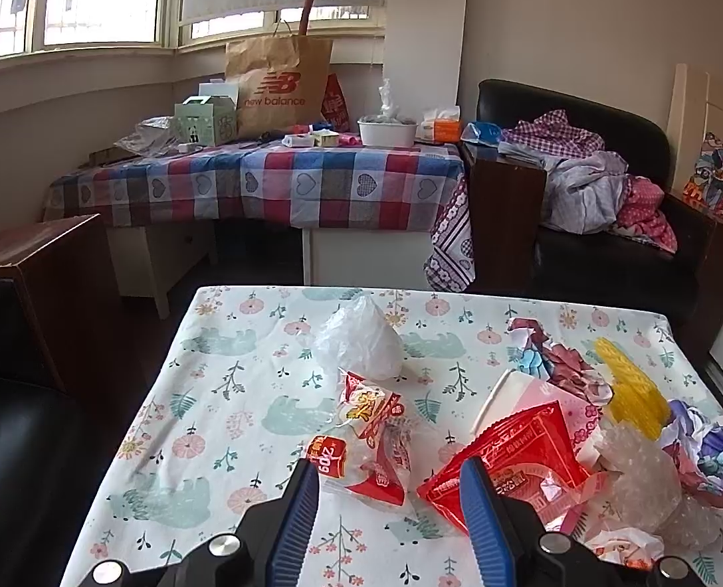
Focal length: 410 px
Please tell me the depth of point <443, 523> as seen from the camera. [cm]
19.8 cm.

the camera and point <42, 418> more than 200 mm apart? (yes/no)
Yes.

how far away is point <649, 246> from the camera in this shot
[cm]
104.5 cm.

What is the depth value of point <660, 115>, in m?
1.301 m.

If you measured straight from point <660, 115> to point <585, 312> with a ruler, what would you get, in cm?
160.4 cm.

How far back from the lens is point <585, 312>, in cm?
39.4 cm.

